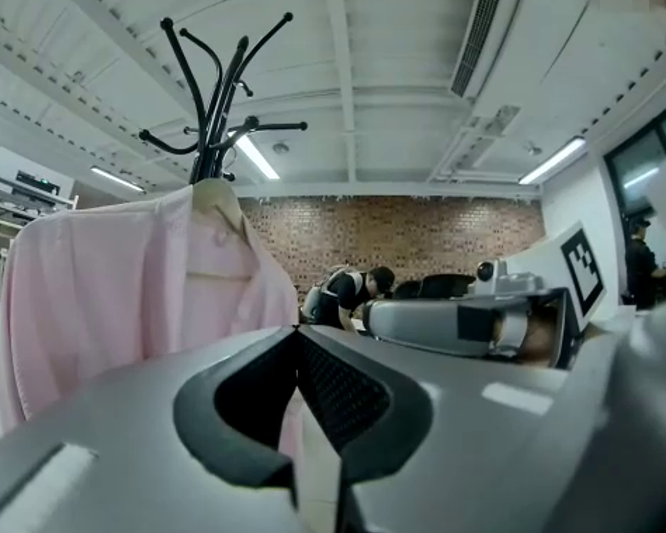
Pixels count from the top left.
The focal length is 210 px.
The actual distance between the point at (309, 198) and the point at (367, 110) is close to 1.73 meters.
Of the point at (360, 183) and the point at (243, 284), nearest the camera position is the point at (243, 284).
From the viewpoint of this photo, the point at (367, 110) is 1.91 meters away.
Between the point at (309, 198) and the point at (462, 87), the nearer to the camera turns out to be the point at (462, 87).
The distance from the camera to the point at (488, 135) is 1.89 meters.
